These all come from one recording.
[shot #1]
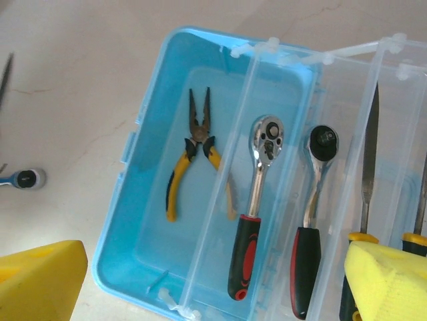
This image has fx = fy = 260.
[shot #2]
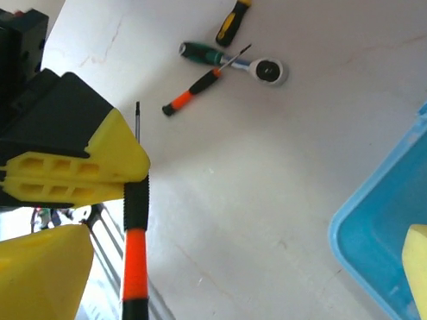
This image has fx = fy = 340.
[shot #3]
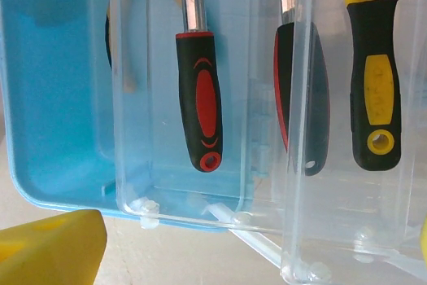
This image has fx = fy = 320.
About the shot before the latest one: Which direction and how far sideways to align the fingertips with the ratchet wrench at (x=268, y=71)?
2 centimeters right.
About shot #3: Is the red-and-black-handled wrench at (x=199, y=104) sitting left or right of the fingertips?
Left.
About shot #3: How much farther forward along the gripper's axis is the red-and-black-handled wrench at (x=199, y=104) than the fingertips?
6 centimeters.
